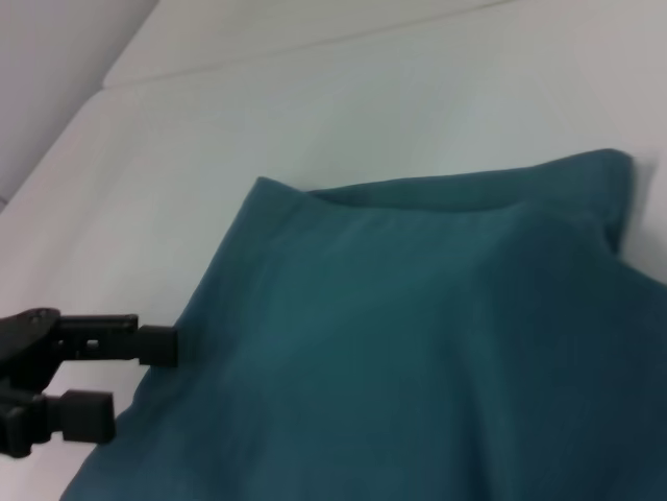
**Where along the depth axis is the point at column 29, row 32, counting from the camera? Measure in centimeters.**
77.5 centimeters.

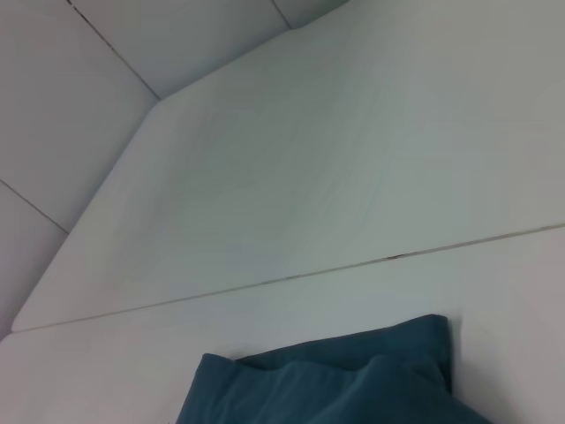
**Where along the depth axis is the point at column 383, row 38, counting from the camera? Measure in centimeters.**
72.3 centimeters.

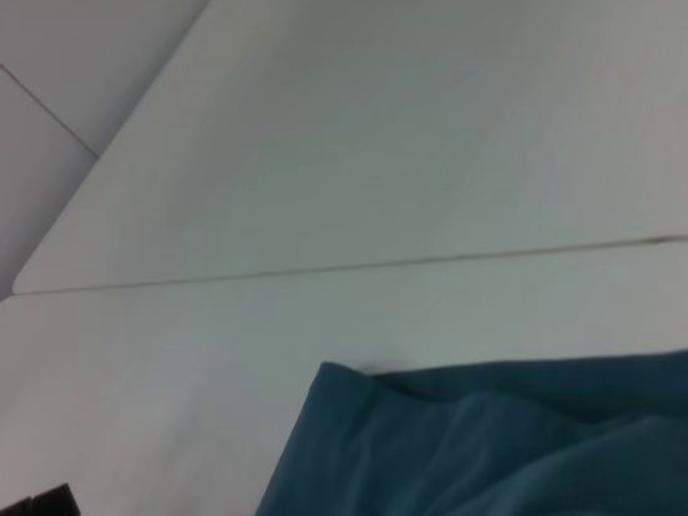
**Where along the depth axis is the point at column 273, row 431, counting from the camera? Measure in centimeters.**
44.5 centimeters.

